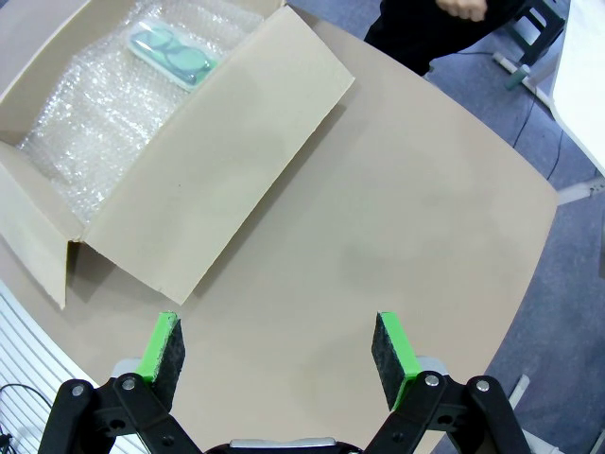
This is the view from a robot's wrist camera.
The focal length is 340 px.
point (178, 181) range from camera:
32.3 cm
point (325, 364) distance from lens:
38.0 cm
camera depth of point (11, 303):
38.8 cm
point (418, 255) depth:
40.5 cm
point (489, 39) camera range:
154.4 cm
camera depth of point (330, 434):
36.8 cm
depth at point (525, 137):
145.7 cm
